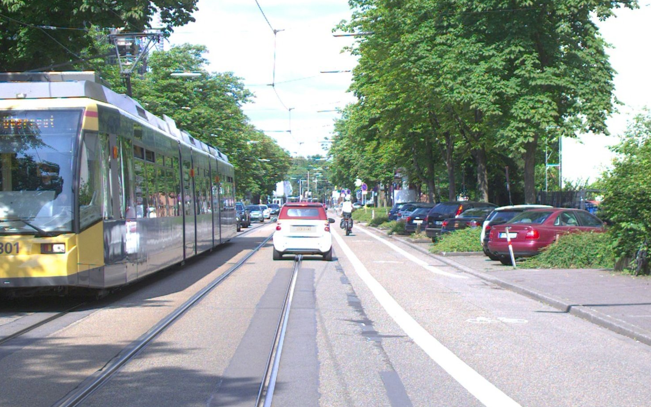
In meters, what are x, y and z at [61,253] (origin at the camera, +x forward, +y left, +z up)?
(20.98, 3.66, -0.68)

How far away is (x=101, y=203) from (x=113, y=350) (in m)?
7.33

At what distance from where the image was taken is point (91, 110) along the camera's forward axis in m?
21.7

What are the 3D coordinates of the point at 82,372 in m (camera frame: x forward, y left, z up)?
(13.68, 2.19, -1.51)

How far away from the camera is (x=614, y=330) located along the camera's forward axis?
61.6 feet

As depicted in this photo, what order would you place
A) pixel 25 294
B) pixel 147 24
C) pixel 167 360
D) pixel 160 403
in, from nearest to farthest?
pixel 160 403
pixel 167 360
pixel 25 294
pixel 147 24

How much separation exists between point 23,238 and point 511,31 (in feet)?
87.9

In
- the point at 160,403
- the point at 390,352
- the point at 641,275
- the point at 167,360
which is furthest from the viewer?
the point at 641,275

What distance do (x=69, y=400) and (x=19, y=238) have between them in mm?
9544

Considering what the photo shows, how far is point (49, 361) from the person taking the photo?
1462cm

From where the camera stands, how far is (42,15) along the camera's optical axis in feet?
150

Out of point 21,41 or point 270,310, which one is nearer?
point 270,310

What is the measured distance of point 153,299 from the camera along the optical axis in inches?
948

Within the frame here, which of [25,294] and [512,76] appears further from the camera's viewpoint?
[512,76]

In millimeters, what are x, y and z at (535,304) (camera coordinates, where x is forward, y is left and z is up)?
(23688, -3276, -1559)

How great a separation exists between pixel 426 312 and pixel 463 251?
76.0ft

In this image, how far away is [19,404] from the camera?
11649mm

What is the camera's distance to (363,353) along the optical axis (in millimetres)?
15458

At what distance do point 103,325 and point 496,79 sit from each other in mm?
27094

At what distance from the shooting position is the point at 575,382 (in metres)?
13.0

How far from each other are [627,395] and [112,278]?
1105 centimetres

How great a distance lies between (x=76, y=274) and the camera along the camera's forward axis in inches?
821

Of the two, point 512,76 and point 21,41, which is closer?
point 512,76
